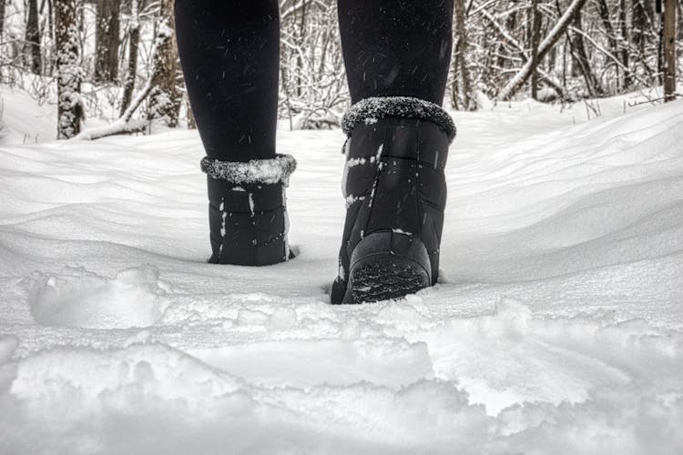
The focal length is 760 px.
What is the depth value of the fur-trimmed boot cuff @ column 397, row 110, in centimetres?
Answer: 95.3 centimetres
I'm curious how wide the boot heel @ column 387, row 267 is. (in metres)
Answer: 0.080 metres
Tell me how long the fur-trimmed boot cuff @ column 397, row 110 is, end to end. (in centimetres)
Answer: 13.0 centimetres
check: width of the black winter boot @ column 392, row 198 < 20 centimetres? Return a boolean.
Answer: true
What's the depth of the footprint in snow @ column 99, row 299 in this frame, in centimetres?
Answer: 85.4 centimetres
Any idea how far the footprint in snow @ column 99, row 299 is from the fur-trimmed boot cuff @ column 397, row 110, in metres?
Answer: 0.421 metres
